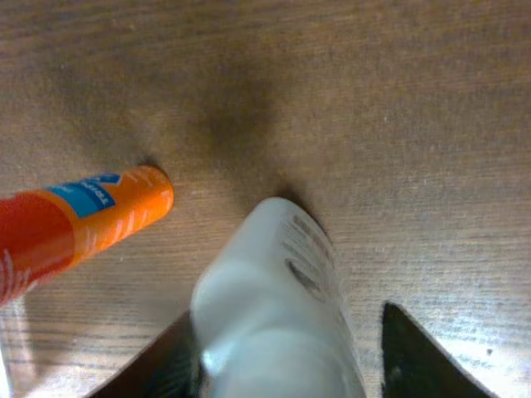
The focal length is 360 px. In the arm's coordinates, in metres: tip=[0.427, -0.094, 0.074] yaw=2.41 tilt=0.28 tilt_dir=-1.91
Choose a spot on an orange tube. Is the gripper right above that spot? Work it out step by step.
Orange tube: at (3, 242)
Where the gripper would land: (295, 241)
Gap right in the picture ≈ -0.065 m
Gap up in the picture ≈ 0.025 m
Picture right, in the arm's axes = (cos(yaw), sin(yaw)) = (cos(2.41), sin(2.41)) = (-0.744, 0.668)
Picture up, in the arm's axes = (-sin(yaw), cos(yaw)) = (-0.668, -0.744)
Move = gap right × picture right + gap up × picture up = -0.065 × (-0.744, 0.668) + 0.025 × (-0.668, -0.744) = (0.032, -0.062) m
Target = tip + move = (0.427, -0.094) + (0.032, -0.062) = (0.459, -0.156) m
Distance to move = √(0.032² + (-0.062)²) = 0.070 m
Lined up (within 0.02 m)? 0.070 ≥ 0.02, so no
